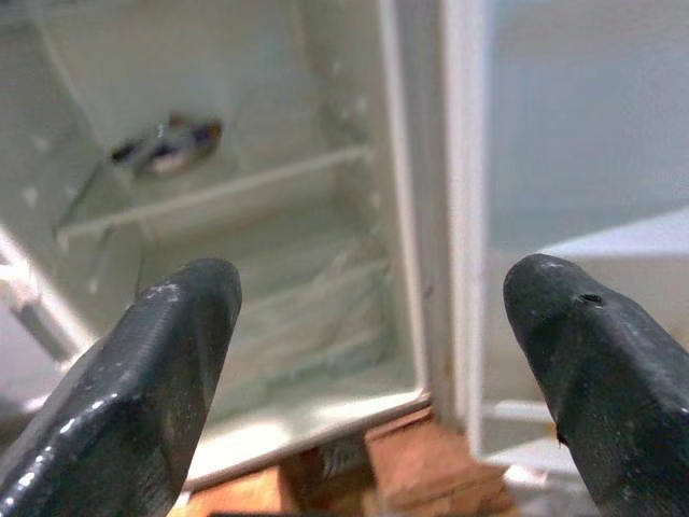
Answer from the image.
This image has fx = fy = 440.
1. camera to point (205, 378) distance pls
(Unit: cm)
7.9 cm.
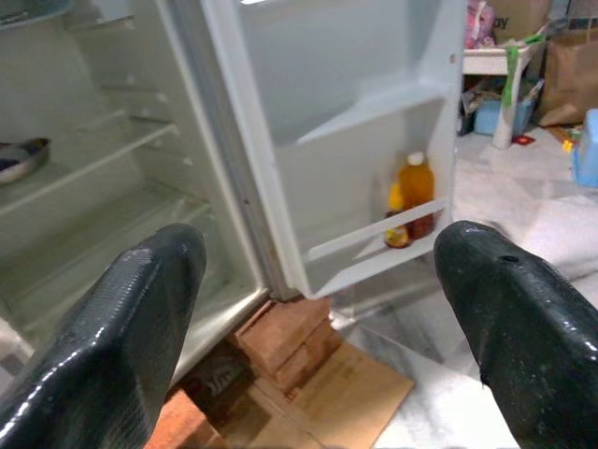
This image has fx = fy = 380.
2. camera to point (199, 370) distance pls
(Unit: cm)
103.0 cm.
